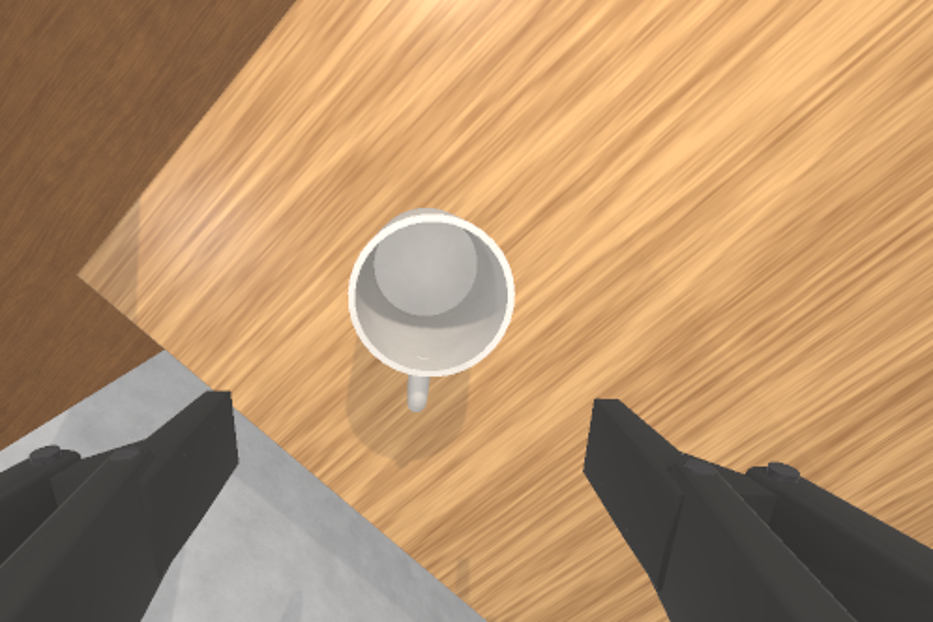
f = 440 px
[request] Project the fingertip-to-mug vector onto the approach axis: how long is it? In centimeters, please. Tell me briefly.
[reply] Something like 18.1 cm.
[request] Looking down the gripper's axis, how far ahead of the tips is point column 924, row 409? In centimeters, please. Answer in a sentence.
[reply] That'd be 18.6 cm.
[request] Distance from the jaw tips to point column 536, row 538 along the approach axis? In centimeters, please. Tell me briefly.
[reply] About 18.5 cm along the axis.
